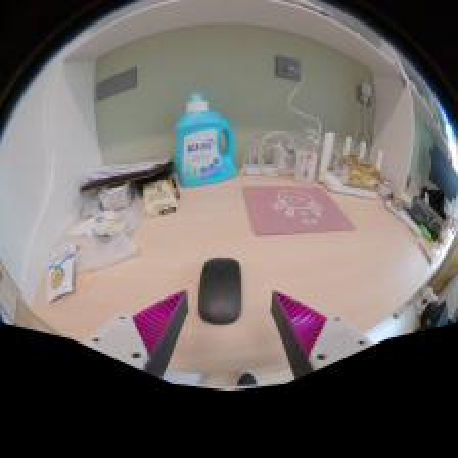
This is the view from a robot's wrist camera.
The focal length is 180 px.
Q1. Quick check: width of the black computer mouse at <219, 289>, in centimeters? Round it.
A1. 5

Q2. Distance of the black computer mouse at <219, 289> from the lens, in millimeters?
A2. 225

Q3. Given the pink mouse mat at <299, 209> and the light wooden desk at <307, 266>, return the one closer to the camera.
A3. light wooden desk

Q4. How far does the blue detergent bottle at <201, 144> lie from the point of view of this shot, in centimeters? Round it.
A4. 44

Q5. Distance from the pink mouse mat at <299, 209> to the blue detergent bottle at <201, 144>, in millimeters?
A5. 307

